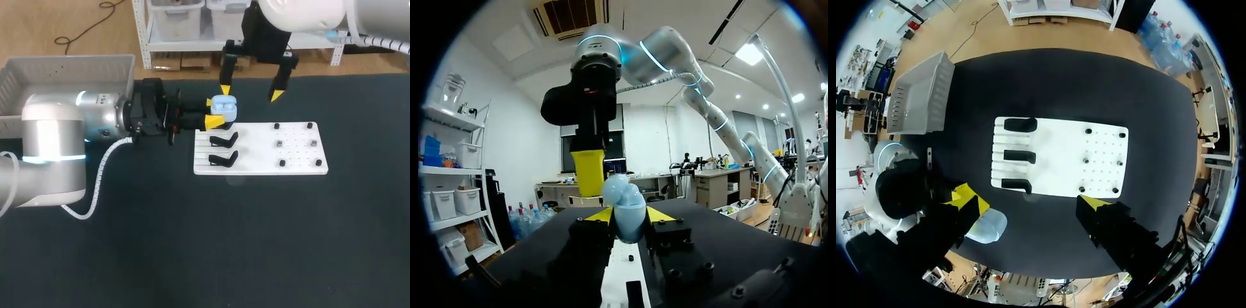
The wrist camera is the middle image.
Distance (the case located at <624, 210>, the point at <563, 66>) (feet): 7.1
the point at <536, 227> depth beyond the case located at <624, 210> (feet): 3.5
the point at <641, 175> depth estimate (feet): 9.0
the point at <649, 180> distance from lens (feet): 9.4
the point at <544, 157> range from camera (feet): 8.5
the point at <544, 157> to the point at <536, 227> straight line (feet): 6.1
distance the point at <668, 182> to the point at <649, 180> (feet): 1.4
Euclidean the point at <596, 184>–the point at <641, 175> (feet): 8.7
